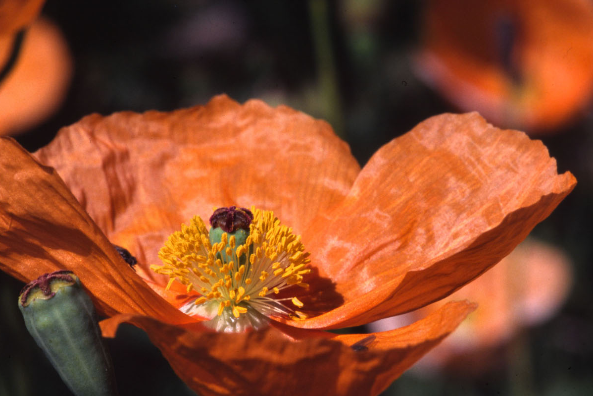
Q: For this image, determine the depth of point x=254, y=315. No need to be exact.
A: 15 centimeters
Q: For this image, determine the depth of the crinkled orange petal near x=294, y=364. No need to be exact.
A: 11 centimeters
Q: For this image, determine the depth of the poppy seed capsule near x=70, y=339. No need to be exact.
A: 11 centimeters
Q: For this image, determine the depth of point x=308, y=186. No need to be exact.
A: 16 centimeters
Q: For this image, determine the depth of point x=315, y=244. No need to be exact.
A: 16 centimeters
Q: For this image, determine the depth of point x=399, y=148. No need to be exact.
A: 15 centimeters
